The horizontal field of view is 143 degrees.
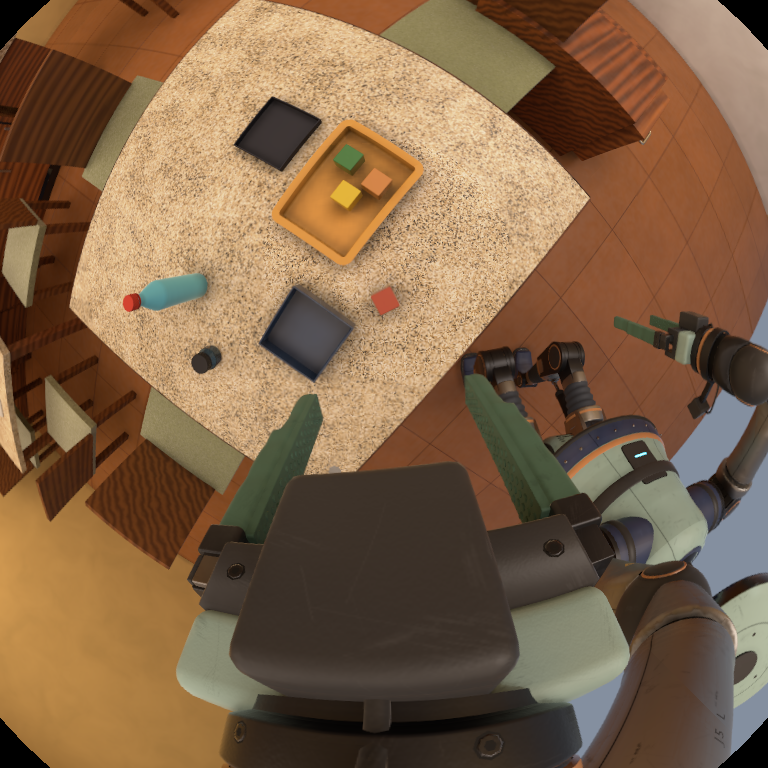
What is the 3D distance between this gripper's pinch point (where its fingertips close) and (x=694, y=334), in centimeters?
39.2

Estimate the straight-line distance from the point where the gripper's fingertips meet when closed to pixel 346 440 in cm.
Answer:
55.7

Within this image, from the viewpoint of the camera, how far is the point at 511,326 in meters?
1.331

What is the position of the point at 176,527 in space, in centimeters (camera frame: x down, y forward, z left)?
(54.9, 89.6, 79.4)

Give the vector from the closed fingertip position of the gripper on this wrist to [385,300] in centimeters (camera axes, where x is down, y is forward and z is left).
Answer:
(-15.8, 37.0, 0.2)

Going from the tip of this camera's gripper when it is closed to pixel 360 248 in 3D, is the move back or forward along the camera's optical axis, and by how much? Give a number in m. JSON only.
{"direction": "forward", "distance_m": 0.342}

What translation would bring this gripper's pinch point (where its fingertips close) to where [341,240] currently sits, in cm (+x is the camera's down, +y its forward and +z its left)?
(-27.7, 36.0, 8.4)

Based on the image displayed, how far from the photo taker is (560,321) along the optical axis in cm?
131.2

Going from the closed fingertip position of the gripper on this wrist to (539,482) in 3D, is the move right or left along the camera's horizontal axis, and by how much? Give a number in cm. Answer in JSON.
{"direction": "right", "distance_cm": 4.2}

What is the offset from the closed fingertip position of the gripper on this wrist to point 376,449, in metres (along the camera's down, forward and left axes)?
(0.147, 0.546, 0.022)

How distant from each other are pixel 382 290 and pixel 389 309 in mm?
37

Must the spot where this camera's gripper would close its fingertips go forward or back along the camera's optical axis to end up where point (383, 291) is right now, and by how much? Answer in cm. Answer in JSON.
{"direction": "forward", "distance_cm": 36.4}

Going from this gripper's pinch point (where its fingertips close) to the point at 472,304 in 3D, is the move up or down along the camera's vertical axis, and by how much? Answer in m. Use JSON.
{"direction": "up", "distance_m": 0.165}

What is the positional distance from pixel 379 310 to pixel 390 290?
0.042m

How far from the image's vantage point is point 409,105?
417mm

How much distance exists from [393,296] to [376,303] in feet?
0.109

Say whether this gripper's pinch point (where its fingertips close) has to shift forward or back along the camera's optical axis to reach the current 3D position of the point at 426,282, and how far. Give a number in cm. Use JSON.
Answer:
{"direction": "forward", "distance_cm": 39.4}

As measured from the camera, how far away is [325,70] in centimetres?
37.8

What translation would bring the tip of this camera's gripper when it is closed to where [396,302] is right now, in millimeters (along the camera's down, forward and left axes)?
(-155, 371, -18)

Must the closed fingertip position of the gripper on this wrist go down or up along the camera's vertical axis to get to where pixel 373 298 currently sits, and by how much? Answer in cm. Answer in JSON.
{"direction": "up", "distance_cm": 16.2}
